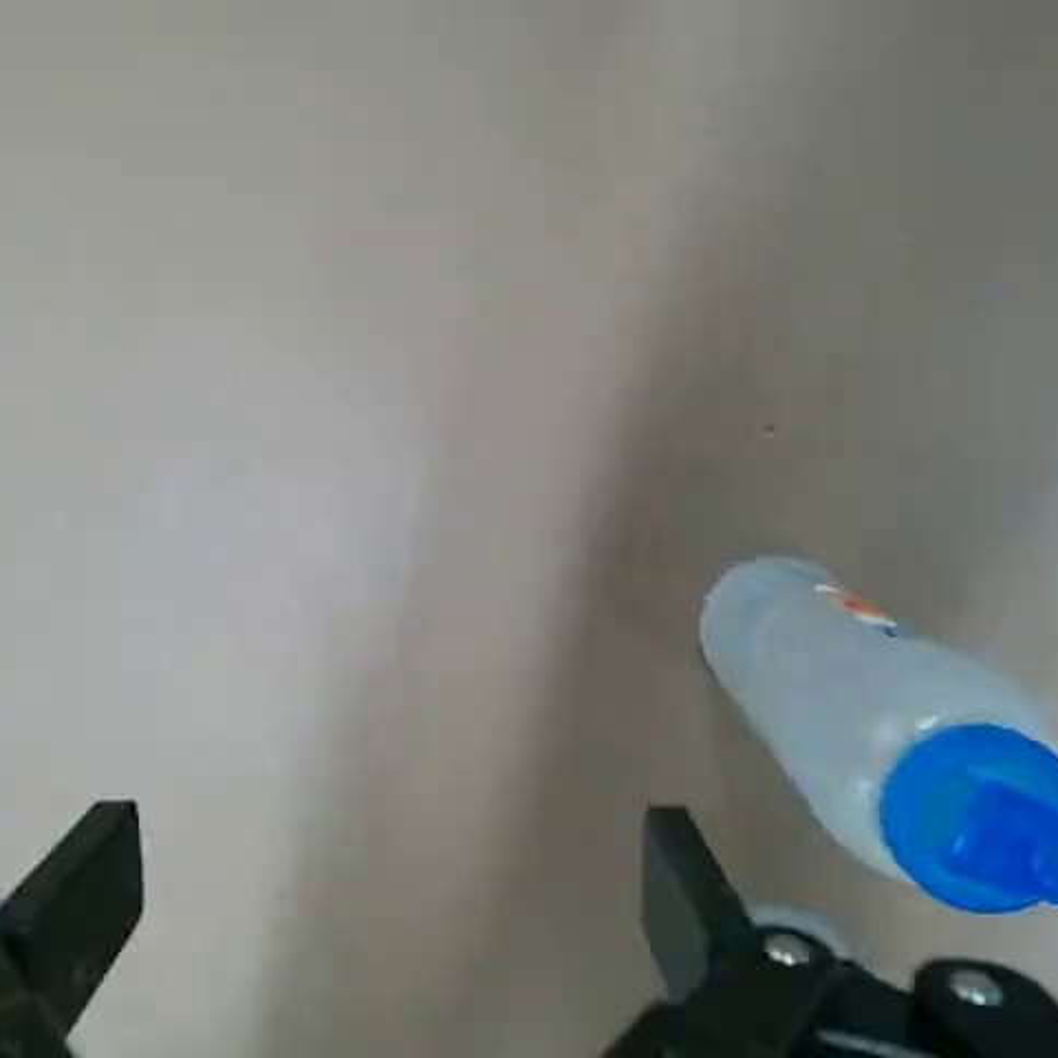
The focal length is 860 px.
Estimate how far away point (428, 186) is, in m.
0.48
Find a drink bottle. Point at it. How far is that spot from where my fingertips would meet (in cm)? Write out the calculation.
Where the fingertips would meet: pixel (397, 818), depth ~ 15.6 cm
Drink bottle: pixel (849, 717), depth ~ 32.6 cm
Ahead = object depth - fingertip depth = 32.6 - 15.6 = 17.0 cm
Right of the fingertips ~ 16.4 cm
Down from the fingertips ~ 1.7 cm
Total distance = sqrt(ahead**2 + right**2 + down**2) = sqrt(17.0**2 + 16.4**2 + 1.7**2) = 23.7 cm
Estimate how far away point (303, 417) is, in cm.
51.2
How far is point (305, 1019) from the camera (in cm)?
58.2
